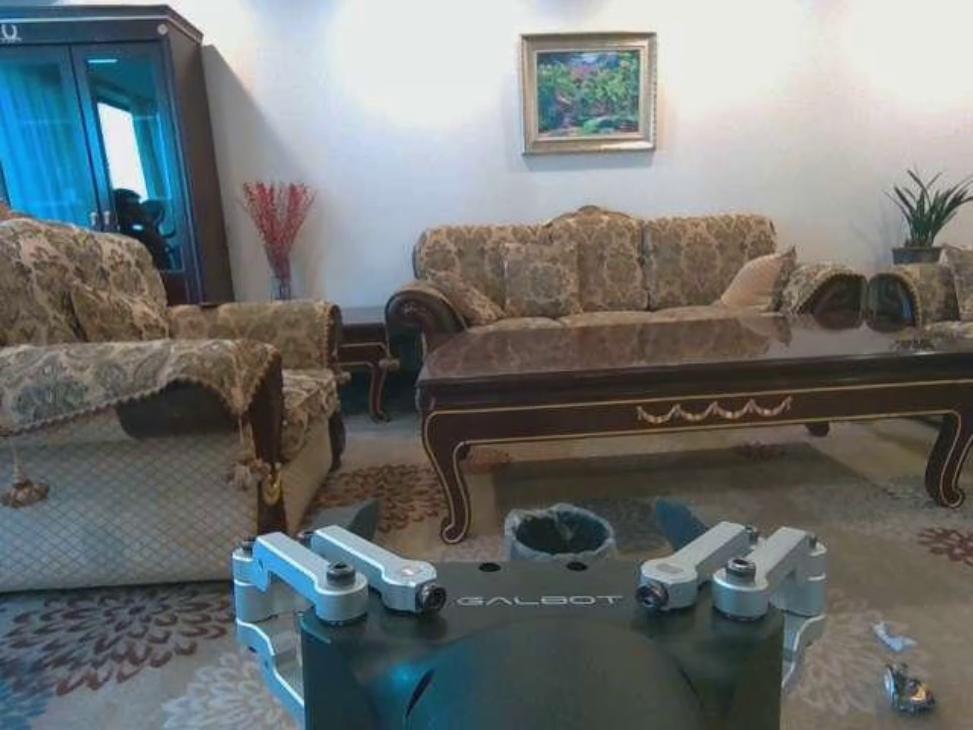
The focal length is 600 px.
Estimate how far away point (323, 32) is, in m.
3.355
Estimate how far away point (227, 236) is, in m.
3.561
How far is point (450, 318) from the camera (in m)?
2.856
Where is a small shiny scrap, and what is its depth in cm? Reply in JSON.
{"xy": [906, 691], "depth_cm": 108.7}
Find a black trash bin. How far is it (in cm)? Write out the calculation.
Pixel: (561, 533)
Edges: (505, 530), (614, 535)
Size in the image = √((614 - 505)² + (535 - 530)²) = 109 px
Actual size ≈ 23.5 cm
Depth = focal length × actual size / size in the image = 600 × 23.5 / 109 = 129.4 cm
